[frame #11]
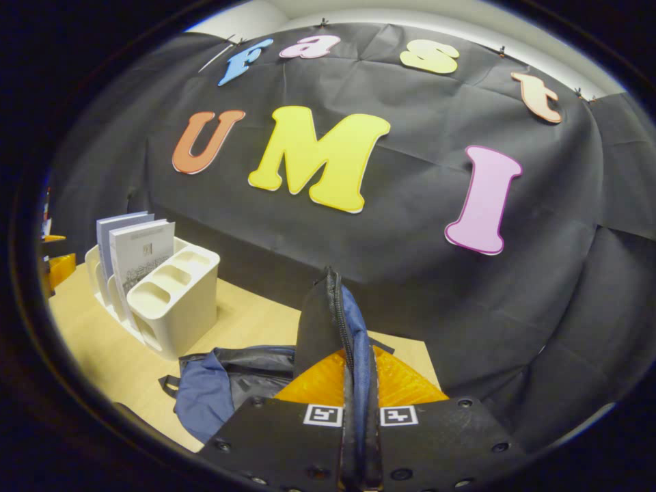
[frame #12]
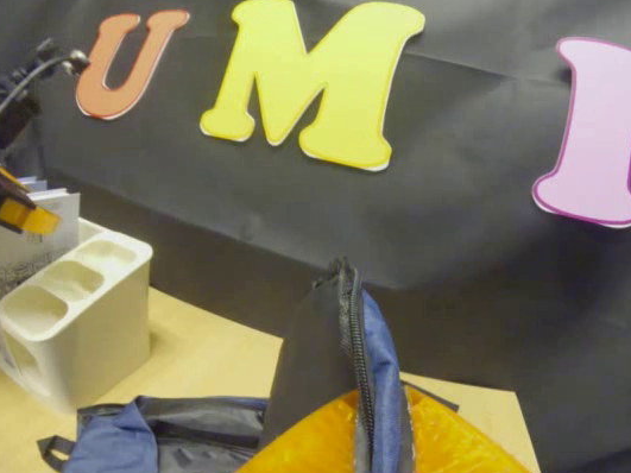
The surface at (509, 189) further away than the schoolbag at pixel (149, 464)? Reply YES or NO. YES
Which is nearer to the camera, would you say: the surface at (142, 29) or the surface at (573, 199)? the surface at (573, 199)
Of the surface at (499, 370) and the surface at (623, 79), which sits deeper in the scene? the surface at (499, 370)
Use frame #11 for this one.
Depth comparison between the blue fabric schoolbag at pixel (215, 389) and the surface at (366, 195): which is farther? the surface at (366, 195)
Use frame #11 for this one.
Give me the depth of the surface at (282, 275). 62.3 centimetres
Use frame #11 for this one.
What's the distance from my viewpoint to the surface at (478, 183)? 42.3 centimetres
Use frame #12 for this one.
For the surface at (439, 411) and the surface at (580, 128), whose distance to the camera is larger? the surface at (580, 128)
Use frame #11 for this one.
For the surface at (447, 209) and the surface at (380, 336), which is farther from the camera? the surface at (380, 336)
